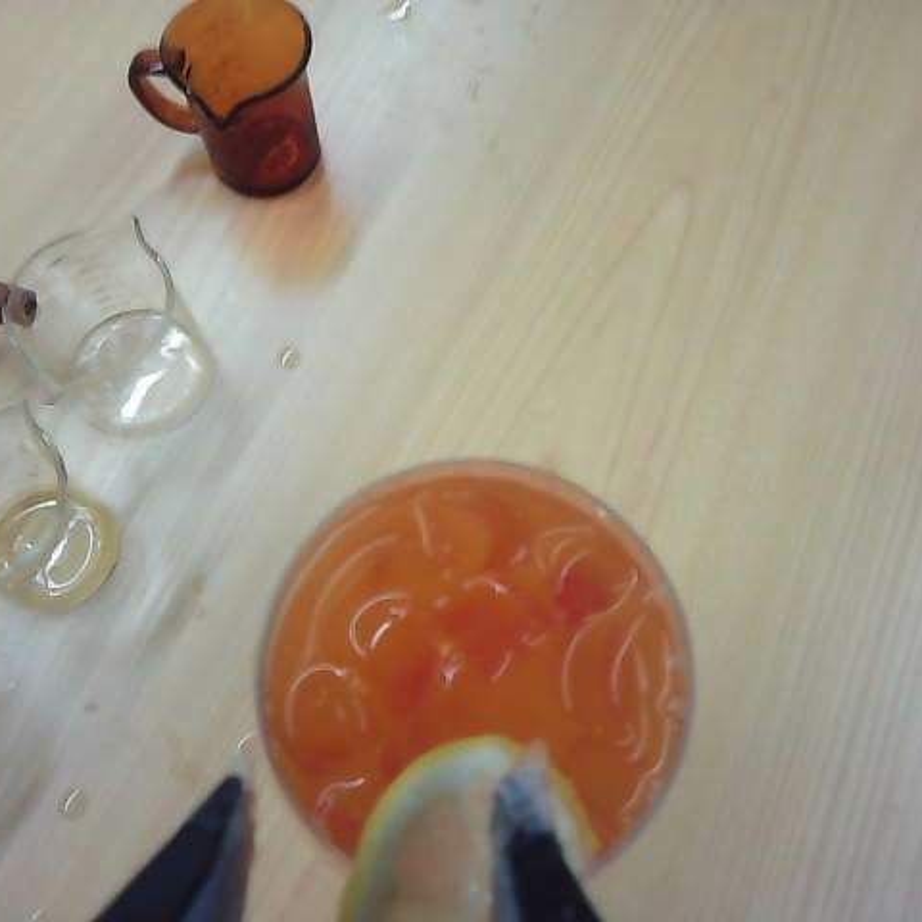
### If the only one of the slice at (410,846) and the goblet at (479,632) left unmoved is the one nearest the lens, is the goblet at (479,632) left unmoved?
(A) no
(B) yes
(A)

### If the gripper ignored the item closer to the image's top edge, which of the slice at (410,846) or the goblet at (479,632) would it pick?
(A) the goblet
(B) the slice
(B)

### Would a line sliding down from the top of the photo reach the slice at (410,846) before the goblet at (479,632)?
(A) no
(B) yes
(A)

